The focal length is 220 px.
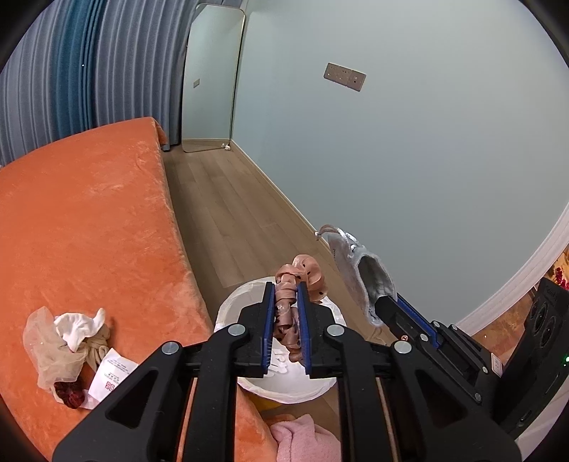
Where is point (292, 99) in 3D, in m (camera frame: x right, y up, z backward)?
(0.045, 0.810, -1.176)

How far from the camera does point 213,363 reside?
60 mm

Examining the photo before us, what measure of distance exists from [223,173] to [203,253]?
82.2cm

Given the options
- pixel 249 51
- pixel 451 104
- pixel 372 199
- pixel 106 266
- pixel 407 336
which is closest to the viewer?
pixel 407 336

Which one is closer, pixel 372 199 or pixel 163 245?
pixel 163 245

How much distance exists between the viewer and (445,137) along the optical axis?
581mm

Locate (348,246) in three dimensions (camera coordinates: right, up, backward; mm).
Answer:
(43, -11, -145)

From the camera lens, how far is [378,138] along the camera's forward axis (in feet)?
2.691

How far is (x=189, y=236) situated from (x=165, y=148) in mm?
1126

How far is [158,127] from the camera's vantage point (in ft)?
3.823

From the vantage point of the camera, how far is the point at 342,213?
111.2 centimetres

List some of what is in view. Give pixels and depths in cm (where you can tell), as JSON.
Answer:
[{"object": "white-lined trash bin", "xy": [245, 295], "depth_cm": 42.7}, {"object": "pouch", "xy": [359, 274], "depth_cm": 15.2}, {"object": "wooden floor", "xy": [228, 213], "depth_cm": 134.4}, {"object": "bedspread", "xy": [89, 213]}, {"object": "paper slip", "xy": [110, 377]}, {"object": "crumpled white tissue", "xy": [80, 327]}]

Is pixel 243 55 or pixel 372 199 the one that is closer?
pixel 372 199

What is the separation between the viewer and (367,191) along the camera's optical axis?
0.949 meters

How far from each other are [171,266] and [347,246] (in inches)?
17.20

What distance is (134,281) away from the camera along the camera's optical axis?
0.388 meters

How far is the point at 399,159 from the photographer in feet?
2.522

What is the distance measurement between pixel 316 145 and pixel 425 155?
0.611m
